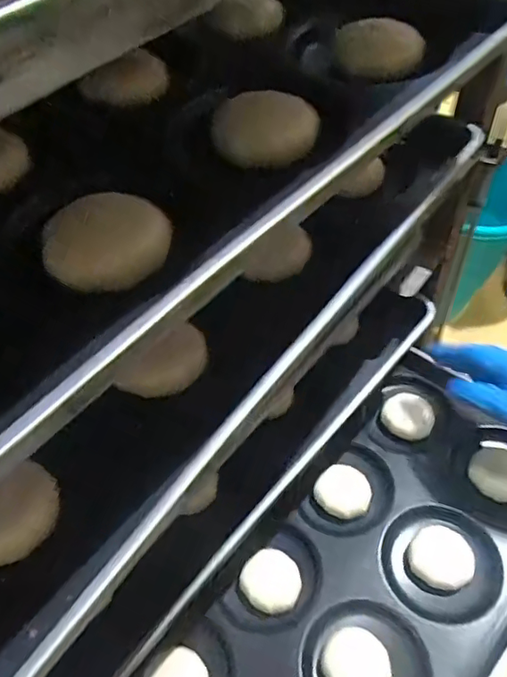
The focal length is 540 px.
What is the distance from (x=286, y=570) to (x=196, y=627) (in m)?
0.095

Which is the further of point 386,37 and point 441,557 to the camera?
point 441,557

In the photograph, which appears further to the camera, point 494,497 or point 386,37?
point 494,497

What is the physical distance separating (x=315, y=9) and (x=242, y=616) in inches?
19.64

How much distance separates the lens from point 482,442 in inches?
22.69

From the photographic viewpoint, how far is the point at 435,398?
61.8cm

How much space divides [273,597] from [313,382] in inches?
8.32

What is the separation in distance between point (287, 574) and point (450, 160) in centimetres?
39.0

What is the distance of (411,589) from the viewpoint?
49.5cm

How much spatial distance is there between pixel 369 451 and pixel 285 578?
0.534ft

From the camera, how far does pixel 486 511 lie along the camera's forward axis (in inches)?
20.82

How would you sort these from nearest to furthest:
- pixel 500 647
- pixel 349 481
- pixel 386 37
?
pixel 386 37 → pixel 500 647 → pixel 349 481

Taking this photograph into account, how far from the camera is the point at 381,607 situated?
0.485 m

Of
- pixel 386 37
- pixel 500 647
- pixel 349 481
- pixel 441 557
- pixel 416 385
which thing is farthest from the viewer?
pixel 416 385

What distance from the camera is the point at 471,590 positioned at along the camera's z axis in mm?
488

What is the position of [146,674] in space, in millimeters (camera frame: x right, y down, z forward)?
(-91, 285, 459)

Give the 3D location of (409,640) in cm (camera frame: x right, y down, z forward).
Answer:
(13.5, 26.1, 46.8)

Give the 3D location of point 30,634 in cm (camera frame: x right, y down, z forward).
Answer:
(-9.6, 12.8, 23.3)

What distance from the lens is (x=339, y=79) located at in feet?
1.127

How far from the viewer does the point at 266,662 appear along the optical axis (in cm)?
47.0

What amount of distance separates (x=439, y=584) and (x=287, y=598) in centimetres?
14.0

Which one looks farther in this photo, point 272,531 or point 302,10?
point 272,531

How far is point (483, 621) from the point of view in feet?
1.548
